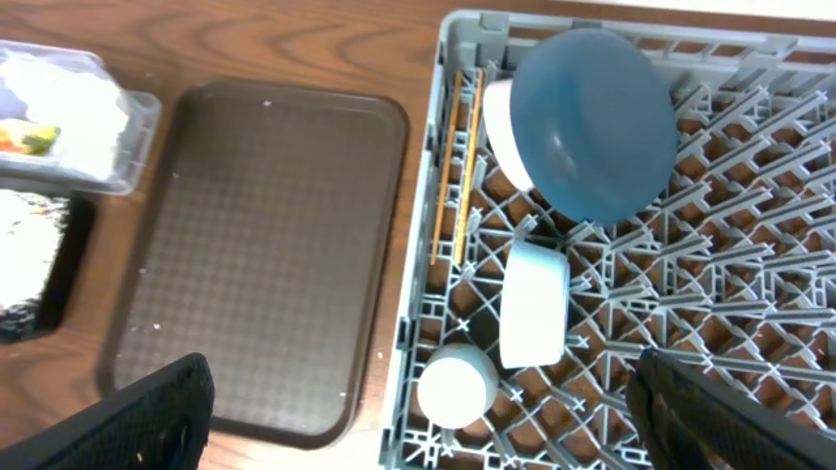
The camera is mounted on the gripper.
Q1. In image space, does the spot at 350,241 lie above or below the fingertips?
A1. Above

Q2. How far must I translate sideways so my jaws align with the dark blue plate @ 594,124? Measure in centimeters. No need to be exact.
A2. 16 cm to the right

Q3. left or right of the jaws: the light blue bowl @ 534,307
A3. Right

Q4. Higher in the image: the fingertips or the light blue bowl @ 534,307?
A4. The light blue bowl @ 534,307

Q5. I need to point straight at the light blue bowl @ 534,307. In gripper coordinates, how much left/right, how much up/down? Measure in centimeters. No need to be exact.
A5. 10 cm to the right; 13 cm down

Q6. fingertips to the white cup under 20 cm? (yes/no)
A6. No

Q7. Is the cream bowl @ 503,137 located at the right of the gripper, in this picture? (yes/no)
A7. Yes

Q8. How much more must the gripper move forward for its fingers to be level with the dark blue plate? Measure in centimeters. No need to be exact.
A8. 31 cm

